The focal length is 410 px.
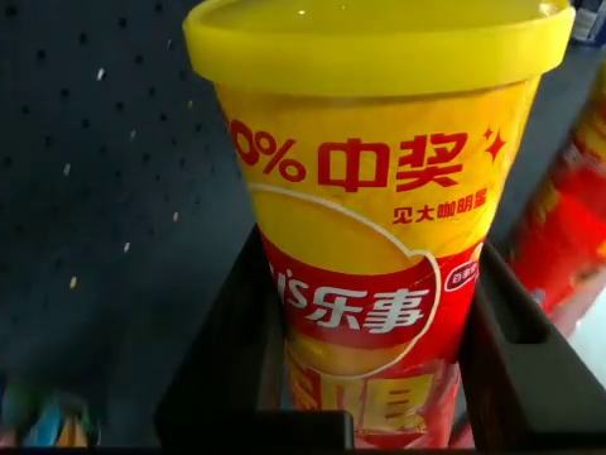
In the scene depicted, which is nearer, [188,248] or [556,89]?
[188,248]

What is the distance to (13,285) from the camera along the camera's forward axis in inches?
13.37

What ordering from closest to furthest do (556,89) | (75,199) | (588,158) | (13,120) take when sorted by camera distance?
(588,158) → (13,120) → (75,199) → (556,89)

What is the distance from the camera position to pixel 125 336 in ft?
1.15

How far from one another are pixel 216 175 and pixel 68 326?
18.3cm

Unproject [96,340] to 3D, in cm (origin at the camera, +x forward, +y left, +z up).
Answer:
(35.0, 16.9, -9.3)

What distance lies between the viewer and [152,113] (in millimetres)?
333

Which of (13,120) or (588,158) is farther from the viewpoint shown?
(13,120)

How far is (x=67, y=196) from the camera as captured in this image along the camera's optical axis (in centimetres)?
32.7

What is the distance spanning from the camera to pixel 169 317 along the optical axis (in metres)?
0.36

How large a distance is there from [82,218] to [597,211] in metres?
0.36

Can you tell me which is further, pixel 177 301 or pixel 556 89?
pixel 556 89

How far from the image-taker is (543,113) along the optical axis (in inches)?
18.02

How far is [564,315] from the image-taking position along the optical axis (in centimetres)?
29.6

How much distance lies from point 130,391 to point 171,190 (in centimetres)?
17.1

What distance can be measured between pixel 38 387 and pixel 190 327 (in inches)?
4.63

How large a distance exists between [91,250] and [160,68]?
16.6cm

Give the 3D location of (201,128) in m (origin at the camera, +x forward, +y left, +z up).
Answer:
(0.372, 0.089, 0.086)

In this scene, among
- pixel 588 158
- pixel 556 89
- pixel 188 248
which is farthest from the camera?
pixel 556 89

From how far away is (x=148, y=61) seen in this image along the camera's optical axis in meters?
0.31

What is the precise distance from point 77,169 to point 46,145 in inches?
1.13

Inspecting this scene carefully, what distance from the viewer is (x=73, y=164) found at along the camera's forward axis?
316 millimetres

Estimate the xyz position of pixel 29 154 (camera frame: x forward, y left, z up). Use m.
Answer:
(0.293, 0.184, 0.049)
